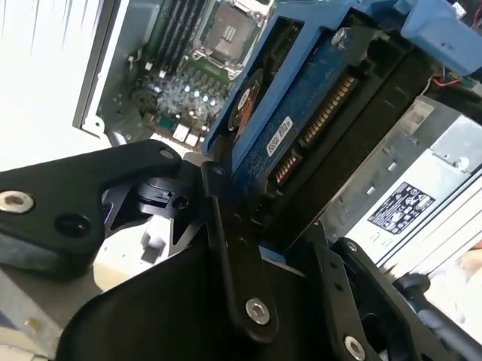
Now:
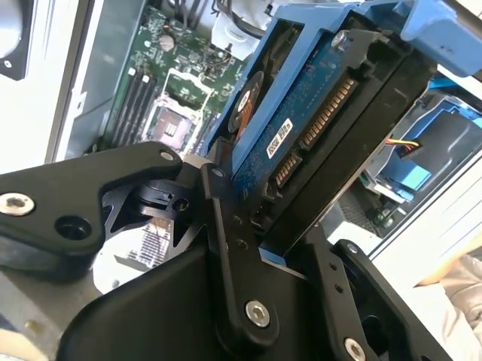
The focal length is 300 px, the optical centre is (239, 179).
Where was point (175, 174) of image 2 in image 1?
on the gripper
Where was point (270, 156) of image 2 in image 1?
moved
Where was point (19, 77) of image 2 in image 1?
out of view
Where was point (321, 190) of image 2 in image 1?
on the gripper
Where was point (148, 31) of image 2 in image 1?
out of view
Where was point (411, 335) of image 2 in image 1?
on the gripper
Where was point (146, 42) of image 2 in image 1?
out of view
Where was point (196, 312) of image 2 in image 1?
on the gripper
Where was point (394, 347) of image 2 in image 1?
on the gripper
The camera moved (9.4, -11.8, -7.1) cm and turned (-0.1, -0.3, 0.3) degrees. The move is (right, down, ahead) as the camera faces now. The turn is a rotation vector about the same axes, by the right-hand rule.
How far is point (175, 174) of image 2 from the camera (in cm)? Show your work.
In image 1: it moves with the camera, so can't triangulate
Depth ≈ 10.6 cm
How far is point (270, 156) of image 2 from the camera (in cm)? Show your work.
In image 1: it moved, so can't triangulate
Depth ≈ 11.0 cm
